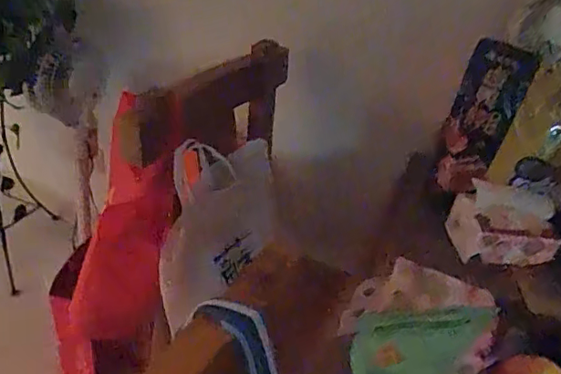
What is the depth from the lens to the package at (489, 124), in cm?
80.2
